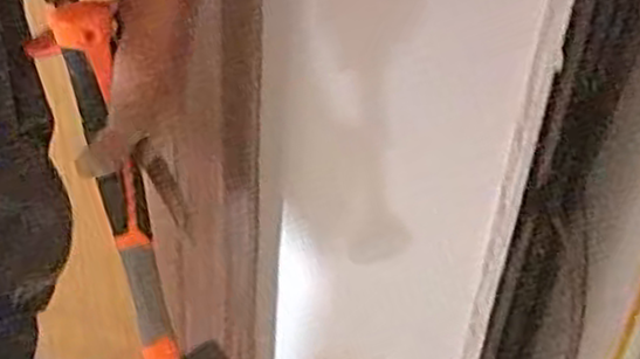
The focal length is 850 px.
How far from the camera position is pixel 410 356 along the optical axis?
3.910ft

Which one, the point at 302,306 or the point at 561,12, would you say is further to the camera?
the point at 302,306

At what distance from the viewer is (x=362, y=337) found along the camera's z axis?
119.5 cm

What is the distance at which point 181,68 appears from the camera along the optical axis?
1.791ft

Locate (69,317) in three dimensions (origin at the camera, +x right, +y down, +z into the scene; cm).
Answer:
(-37.8, 20.8, 125.8)

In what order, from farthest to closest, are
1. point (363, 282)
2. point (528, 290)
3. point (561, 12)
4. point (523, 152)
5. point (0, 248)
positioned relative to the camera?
point (528, 290) > point (363, 282) > point (523, 152) > point (561, 12) > point (0, 248)

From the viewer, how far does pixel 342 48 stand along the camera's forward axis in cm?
96.9

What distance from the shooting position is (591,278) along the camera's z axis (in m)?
1.184

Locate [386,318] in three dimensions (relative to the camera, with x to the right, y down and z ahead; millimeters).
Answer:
(92, 192, 1167)

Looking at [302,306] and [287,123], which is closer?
[287,123]

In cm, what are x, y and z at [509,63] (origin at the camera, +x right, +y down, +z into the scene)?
(20.4, -12.5, 93.1)

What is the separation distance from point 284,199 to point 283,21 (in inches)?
9.35

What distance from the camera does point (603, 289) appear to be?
1.123 metres

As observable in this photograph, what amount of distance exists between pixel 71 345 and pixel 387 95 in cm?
67.2

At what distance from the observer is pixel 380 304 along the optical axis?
1.157m

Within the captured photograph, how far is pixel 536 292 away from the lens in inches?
54.70

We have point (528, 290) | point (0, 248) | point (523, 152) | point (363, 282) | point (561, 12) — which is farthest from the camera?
point (528, 290)

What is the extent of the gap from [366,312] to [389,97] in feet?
1.080

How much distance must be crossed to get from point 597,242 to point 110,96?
2.733ft

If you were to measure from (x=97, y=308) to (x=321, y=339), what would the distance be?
0.354 metres

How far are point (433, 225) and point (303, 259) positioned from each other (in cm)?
18.3

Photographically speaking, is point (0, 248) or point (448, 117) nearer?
point (0, 248)

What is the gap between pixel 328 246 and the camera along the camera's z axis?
111.6cm
